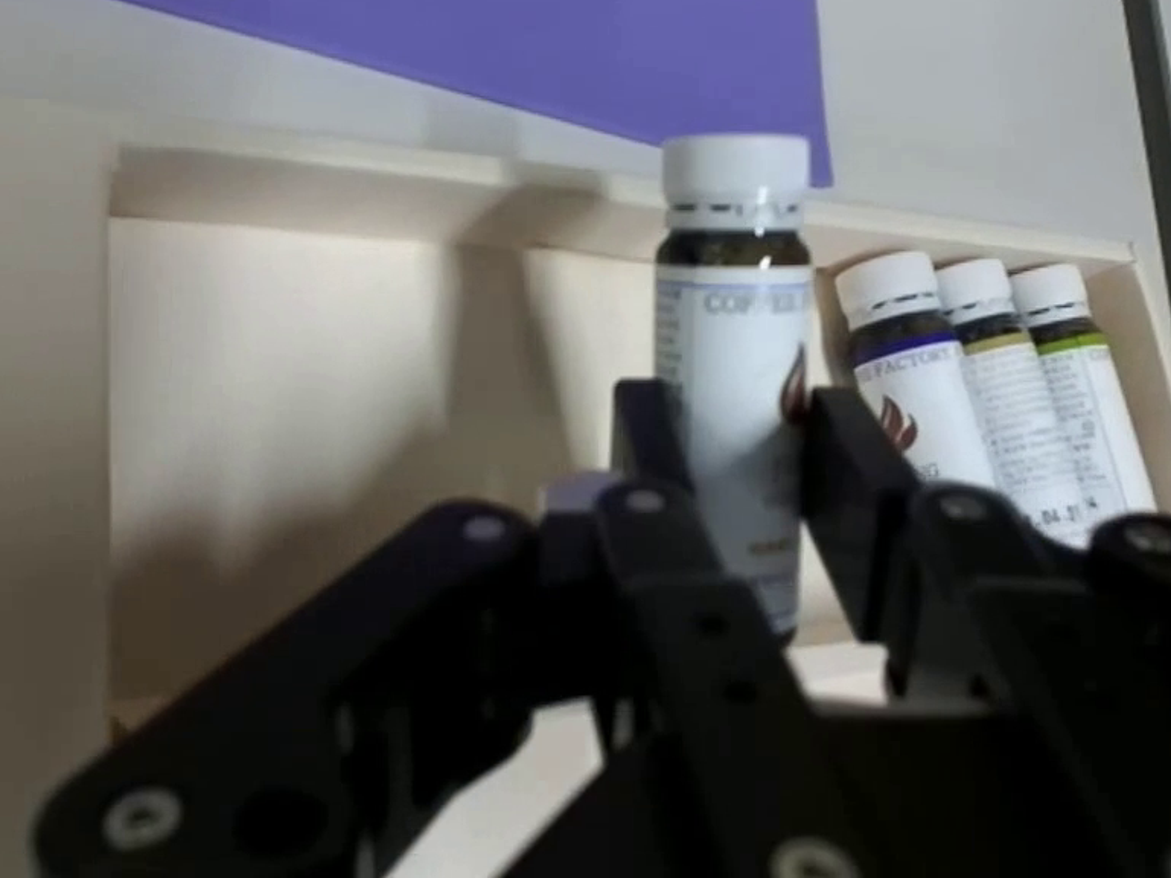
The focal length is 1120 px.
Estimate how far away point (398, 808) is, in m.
0.103
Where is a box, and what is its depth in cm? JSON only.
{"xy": [201, 340], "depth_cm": 19.3}
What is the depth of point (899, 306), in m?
0.249
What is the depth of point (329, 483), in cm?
19.6
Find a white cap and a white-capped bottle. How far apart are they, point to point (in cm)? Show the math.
White cap: at (883, 286), depth ≈ 25.3 cm
White-capped bottle: at (1005, 381), depth ≈ 26.6 cm
Gap in the image plane ≈ 4.0 cm
Depth gap = 26.6 - 25.3 = 1.3 cm
Straight-line distance = √(gap in the image plane² + depth gap²) = √(4.0² + 1.3²) = 4.2 cm
